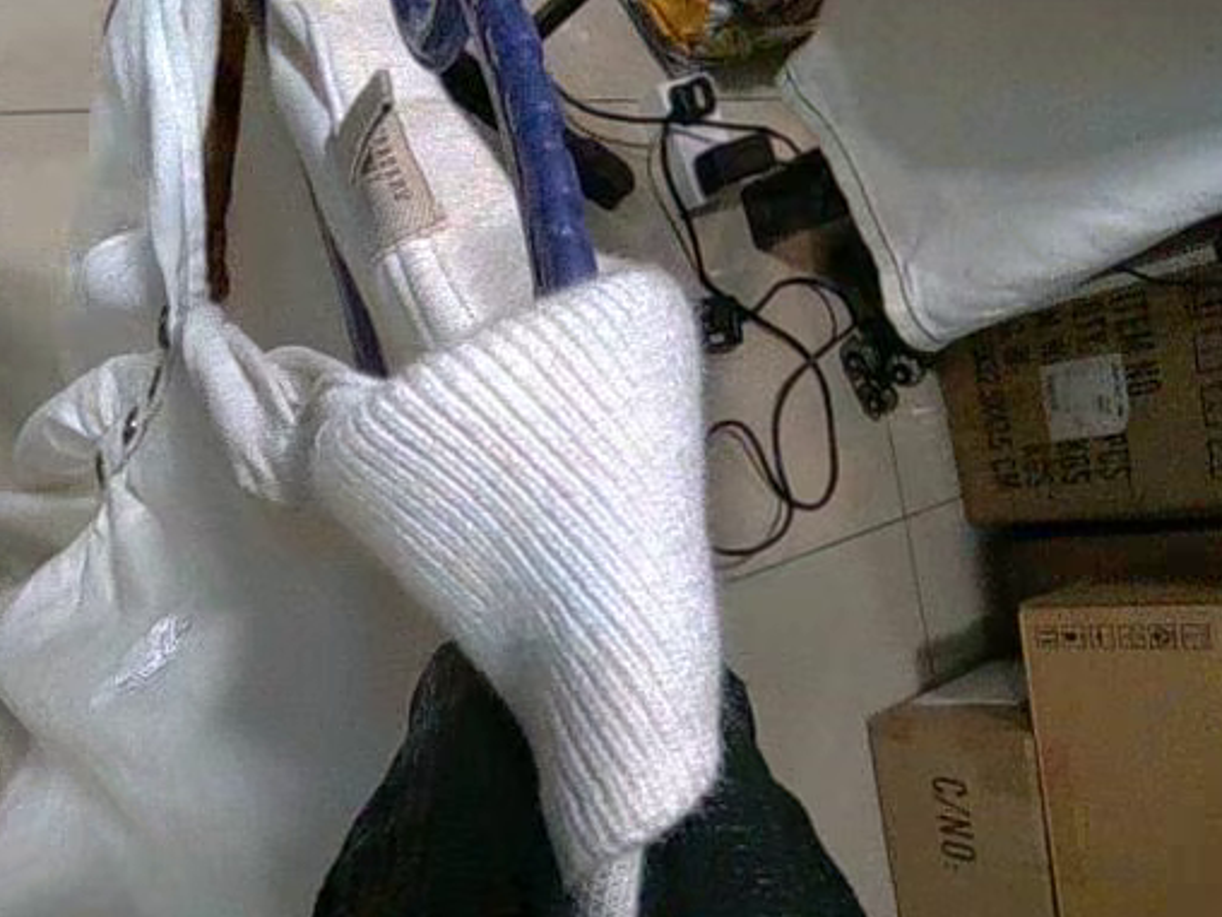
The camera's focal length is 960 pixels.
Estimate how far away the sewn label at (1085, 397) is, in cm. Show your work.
Physical size ≈ 9.5 cm
Edges: (1079, 358), (1092, 437)
Apparent size = √((1092 − 1079)² + (437 − 358)²) = 80 px
Depth = focal length × physical size ÷ apparent size = 960 × 9.5 ÷ 80 = 114.0 cm
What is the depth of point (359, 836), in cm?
6.6
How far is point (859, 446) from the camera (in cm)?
121.6
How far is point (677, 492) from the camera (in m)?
0.062
